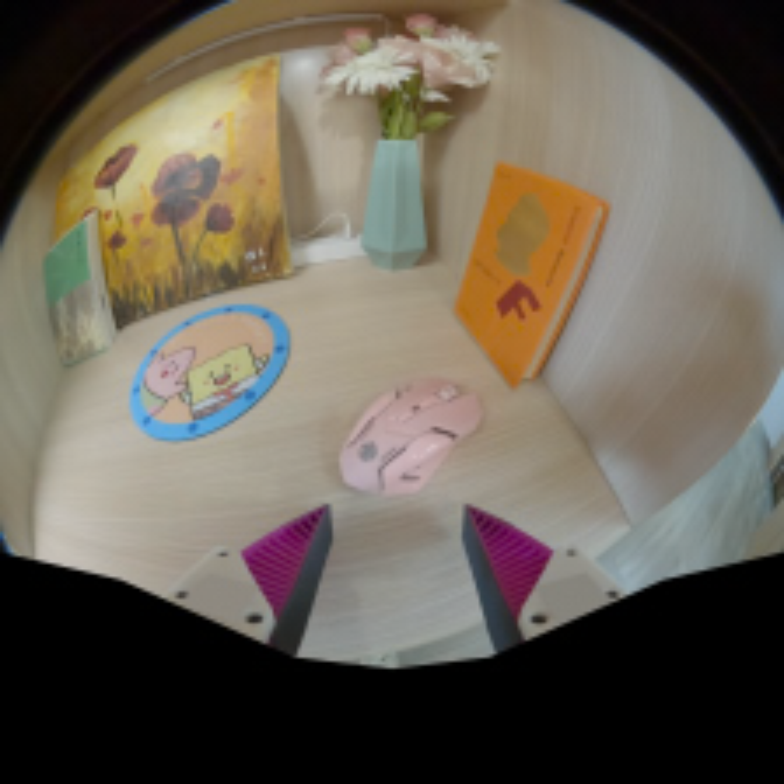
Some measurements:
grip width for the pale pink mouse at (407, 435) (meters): 0.064
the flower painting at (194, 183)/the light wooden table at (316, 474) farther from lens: flower painting
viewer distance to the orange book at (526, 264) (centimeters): 22.6
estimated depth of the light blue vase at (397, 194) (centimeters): 33.4
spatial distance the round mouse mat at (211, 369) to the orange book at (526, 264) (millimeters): 325
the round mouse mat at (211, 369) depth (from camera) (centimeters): 28.8
